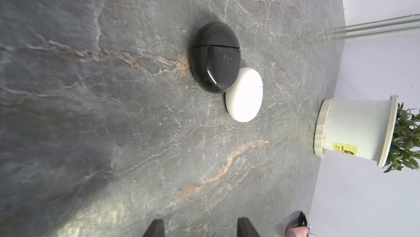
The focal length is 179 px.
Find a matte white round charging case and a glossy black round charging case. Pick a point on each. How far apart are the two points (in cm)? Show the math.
Matte white round charging case: at (244, 95), depth ≈ 16.5 cm
Glossy black round charging case: at (214, 58), depth ≈ 12.7 cm
Gap in the image plane ≈ 3.6 cm
Depth gap = 16.5 - 12.7 = 3.8 cm
Total distance = √(gap in the image plane² + depth gap²) = √(3.6² + 3.8²) = 5.2 cm
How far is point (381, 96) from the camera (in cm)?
59.5
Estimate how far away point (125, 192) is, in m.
0.116
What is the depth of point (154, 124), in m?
0.123
